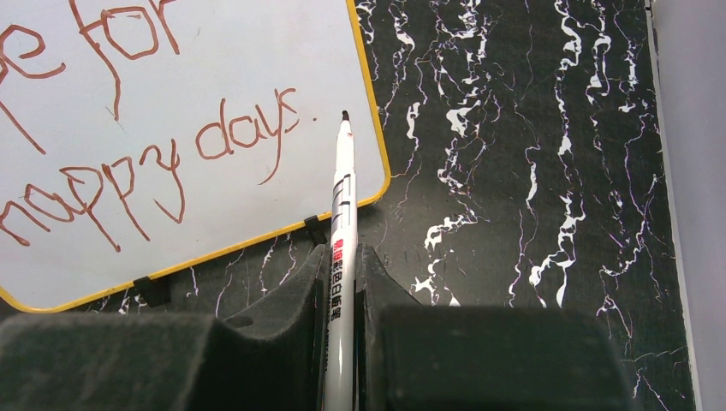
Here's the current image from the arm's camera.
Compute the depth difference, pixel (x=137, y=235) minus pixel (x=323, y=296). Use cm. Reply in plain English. Seen from the camera, pixel (x=137, y=235) lies further off than pixel (x=323, y=296) by about 20.5 cm.
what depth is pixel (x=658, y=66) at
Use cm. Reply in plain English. The estimated depth of pixel (x=658, y=66) from the camera is 47.2 cm.
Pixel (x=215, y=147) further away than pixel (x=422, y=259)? no
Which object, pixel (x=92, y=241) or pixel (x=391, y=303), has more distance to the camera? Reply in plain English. As for pixel (x=92, y=241) and pixel (x=391, y=303), the farther away is pixel (x=92, y=241).
